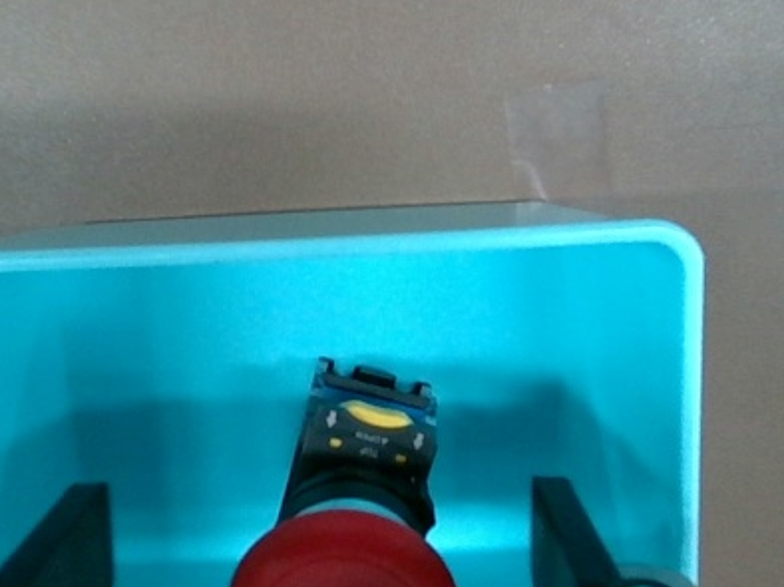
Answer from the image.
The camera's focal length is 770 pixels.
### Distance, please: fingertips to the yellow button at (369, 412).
2.3 centimetres

